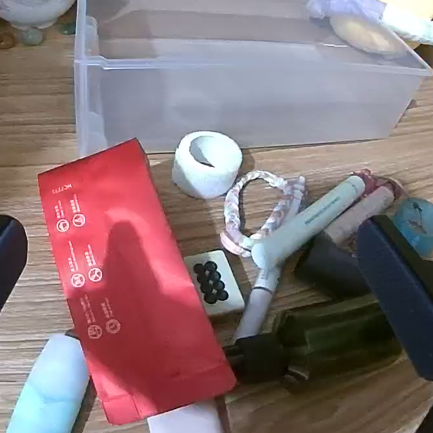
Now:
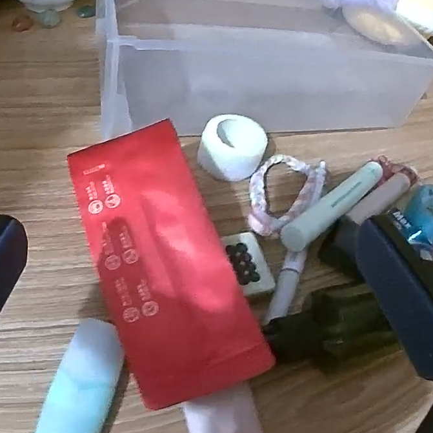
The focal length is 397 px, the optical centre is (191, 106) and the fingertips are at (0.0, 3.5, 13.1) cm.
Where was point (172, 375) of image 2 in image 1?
[134, 392]
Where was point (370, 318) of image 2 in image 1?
[337, 340]
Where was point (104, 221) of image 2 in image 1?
[70, 240]
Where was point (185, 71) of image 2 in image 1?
[163, 88]
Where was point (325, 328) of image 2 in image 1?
[291, 350]
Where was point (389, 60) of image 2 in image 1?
[374, 70]
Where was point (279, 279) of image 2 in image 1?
[249, 297]
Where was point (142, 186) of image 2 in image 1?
[108, 205]
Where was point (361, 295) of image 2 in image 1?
[329, 315]
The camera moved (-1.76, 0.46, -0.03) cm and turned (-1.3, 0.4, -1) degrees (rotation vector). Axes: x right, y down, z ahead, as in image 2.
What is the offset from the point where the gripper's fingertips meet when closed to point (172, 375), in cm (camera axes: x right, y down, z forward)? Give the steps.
Match in image 1: (134, 392)
Lens distortion: too large to triangulate
Depth by eye ≈ 12.6 cm
Right of the camera ≈ -0.7 cm
Down from the camera ≈ 10.2 cm
Offset = (right, down, depth) − fingertips = (-0.7, 10.2, 12.6) − (0.0, 3.5, 13.1) = (-0.7, 6.7, -0.5) cm
Between the fingers? no
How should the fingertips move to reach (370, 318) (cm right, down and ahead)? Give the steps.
Match in image 1: (337, 340)
Lens distortion: too large to triangulate
Depth by eye ≈ 13.6 cm
Right of the camera ≈ 7.4 cm
Down from the camera ≈ 8.8 cm
Offset = (right, down, depth) − fingertips = (7.4, 8.8, 13.6) − (0.0, 3.5, 13.1) = (7.4, 5.3, 0.5) cm
Between the fingers? no
